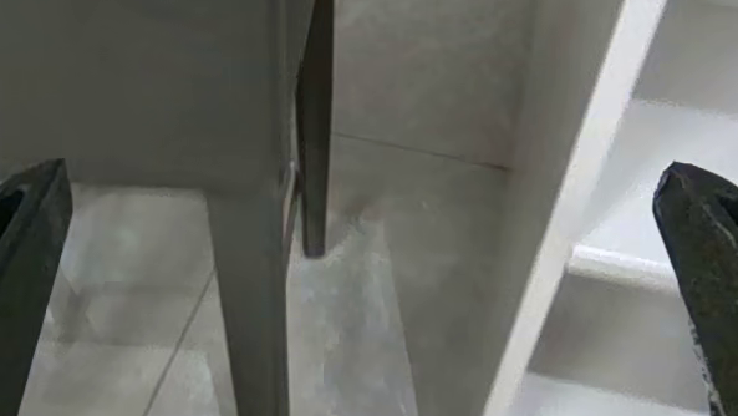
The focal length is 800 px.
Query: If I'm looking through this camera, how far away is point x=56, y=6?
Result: about 33.6 centimeters
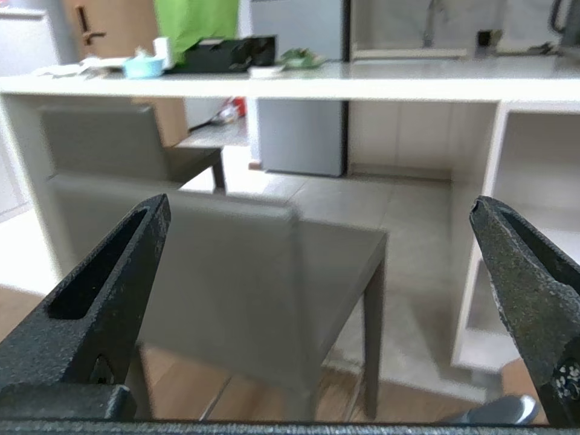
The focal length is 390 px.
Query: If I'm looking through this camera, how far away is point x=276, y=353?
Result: about 46.2 centimeters
